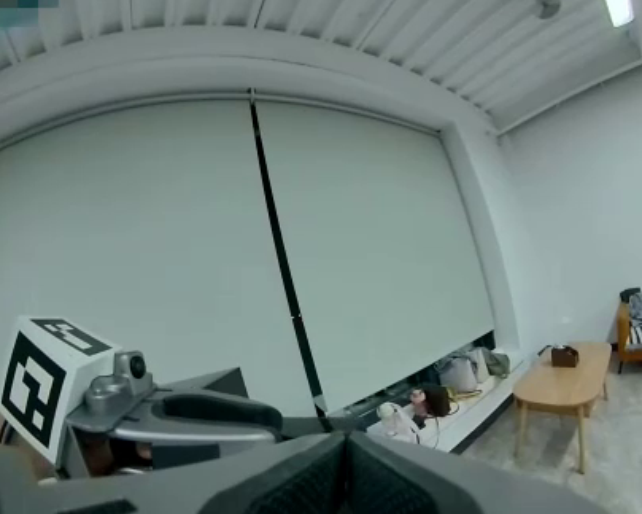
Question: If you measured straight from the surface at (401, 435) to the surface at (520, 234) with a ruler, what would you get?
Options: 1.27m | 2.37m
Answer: 2.37m

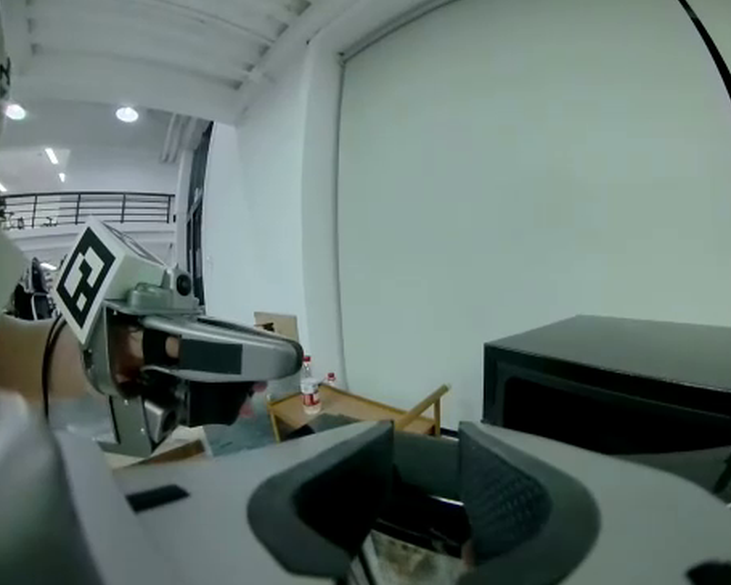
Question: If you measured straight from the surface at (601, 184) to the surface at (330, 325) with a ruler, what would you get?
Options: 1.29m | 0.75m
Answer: 1.29m

